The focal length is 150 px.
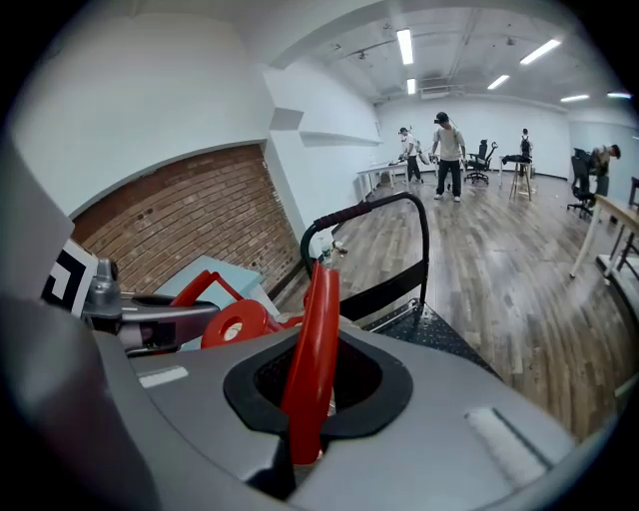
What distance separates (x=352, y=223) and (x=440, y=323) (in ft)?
6.582

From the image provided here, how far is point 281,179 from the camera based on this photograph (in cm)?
127.2

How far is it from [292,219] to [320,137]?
1.375m

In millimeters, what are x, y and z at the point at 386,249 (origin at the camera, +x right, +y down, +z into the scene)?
(710, -43, 1540)

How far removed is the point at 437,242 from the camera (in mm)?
1353

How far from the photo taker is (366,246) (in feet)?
5.619

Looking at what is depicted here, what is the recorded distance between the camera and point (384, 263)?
4.444ft

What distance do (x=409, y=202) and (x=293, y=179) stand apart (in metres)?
2.314

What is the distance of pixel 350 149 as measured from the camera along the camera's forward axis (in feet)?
8.758

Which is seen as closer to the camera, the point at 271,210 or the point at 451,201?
the point at 271,210

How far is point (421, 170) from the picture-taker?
4.253 meters

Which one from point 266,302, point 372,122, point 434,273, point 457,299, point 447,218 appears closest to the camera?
point 266,302

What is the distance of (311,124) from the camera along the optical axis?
152.5cm

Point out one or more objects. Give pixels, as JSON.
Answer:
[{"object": "cap", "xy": [238, 324]}, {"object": "red handle", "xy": [312, 350]}]

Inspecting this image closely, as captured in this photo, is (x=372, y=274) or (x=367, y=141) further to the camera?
(x=367, y=141)

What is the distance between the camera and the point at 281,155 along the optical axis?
1.158m

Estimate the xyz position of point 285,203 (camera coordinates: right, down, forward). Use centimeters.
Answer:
(-35.7, -49.3, 141.3)

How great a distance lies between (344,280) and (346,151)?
8.264 ft
